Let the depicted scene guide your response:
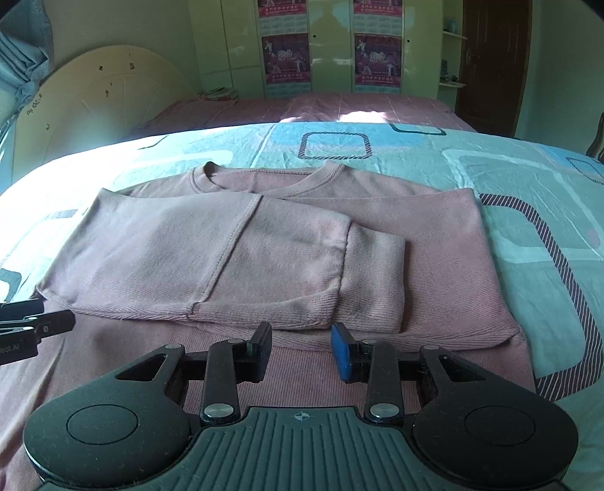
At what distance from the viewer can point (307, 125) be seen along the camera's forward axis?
465 millimetres

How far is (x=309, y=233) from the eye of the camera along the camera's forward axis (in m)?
0.24

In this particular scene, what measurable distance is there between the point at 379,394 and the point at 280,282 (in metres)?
0.15

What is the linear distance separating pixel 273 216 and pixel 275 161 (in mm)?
145

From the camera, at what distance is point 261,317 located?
0.18m

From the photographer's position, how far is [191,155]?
419 millimetres

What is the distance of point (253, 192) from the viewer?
308mm

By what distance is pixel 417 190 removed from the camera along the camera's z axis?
0.965 feet

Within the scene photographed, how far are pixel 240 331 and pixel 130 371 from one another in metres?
0.12

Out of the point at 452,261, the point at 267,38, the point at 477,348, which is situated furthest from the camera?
the point at 267,38

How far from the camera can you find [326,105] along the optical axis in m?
1.35

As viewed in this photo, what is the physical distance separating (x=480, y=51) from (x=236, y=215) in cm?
316.6

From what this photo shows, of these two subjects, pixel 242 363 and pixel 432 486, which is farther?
pixel 242 363

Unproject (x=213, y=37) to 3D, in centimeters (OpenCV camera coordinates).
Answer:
(-75.9, -191.0, 176.8)

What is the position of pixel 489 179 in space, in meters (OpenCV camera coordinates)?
(0.255, -0.111, 0.312)

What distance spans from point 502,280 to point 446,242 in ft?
0.21

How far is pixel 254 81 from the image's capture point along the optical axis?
2.07 metres

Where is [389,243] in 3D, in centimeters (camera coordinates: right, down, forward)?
(7.4, -1.4, 22.9)

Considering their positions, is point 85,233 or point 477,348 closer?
point 477,348

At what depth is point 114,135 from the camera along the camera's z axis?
3.938 ft

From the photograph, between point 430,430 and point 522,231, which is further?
point 522,231

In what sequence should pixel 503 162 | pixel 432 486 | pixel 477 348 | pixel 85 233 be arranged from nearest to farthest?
pixel 432 486
pixel 477 348
pixel 85 233
pixel 503 162

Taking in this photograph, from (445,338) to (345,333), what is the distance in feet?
0.32
